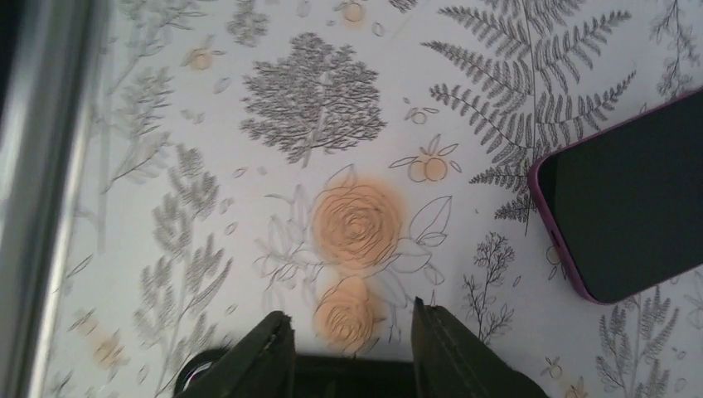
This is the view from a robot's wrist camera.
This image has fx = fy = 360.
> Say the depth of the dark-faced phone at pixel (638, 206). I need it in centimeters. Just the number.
15.7
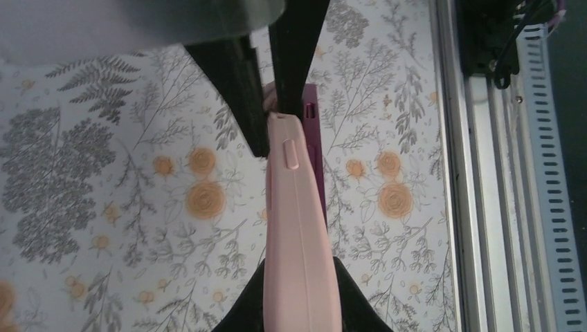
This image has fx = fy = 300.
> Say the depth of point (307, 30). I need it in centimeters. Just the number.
9.8
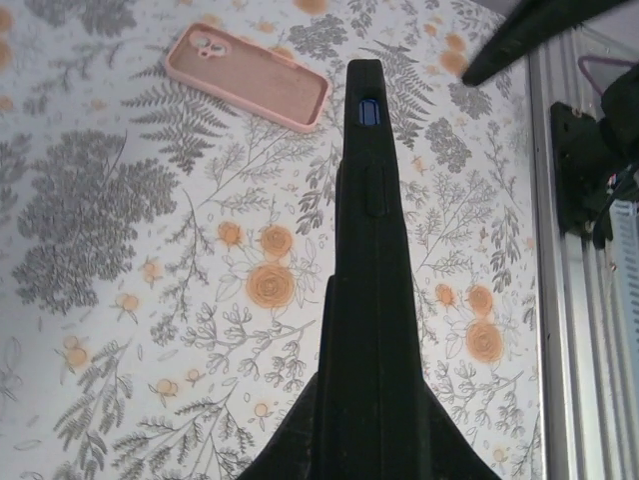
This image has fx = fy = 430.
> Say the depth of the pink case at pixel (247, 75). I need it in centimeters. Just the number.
44.0
